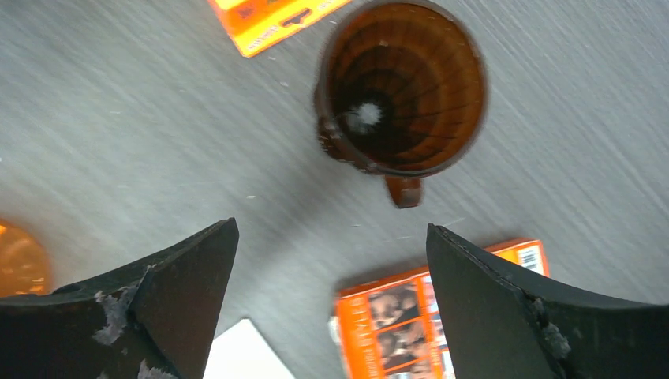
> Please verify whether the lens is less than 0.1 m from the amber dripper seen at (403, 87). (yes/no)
no
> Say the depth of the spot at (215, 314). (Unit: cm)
~12.6 cm
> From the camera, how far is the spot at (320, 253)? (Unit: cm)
~27.4 cm
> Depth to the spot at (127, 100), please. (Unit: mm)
~246 mm
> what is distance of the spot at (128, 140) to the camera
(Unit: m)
~0.246 m
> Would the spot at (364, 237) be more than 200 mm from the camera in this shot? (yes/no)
yes
